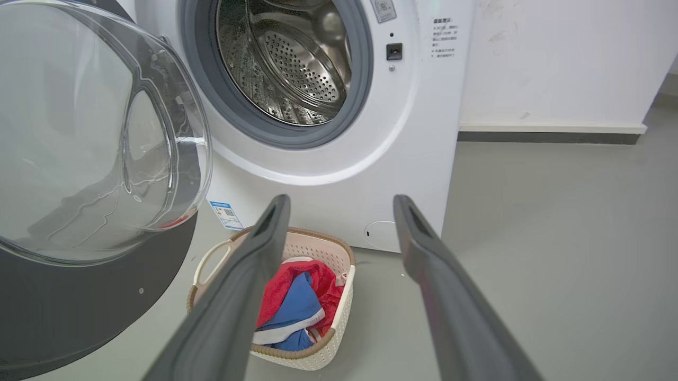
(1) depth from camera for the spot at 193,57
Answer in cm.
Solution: 46.9 centimeters
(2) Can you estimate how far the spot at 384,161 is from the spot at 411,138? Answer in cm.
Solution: 6.5 centimeters
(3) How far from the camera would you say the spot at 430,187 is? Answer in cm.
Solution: 48.5 centimeters
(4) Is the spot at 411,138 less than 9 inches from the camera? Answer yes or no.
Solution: no
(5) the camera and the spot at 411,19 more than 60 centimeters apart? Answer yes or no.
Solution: no
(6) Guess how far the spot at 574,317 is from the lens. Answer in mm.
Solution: 496 millimeters
